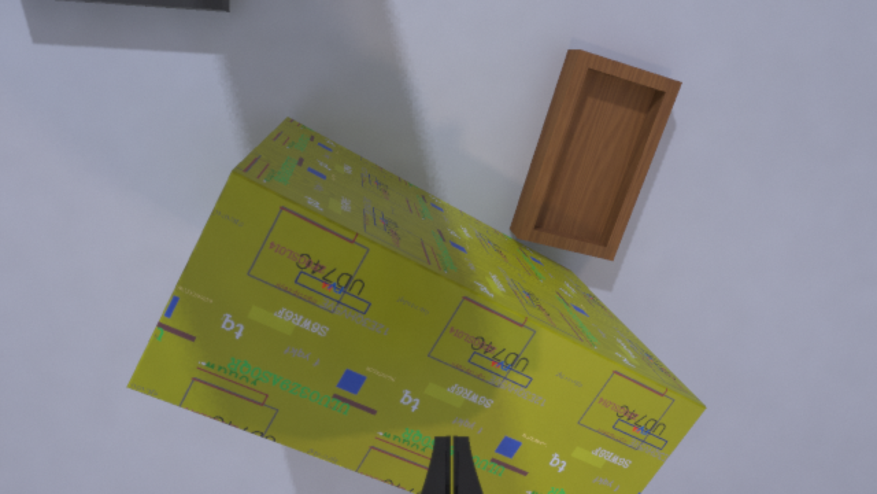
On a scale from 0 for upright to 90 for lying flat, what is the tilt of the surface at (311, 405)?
90 deg
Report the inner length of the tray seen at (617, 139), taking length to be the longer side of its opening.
10cm
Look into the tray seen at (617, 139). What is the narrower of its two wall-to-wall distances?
5cm
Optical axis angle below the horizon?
70 deg
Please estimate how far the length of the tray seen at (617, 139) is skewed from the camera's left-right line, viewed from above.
74 deg
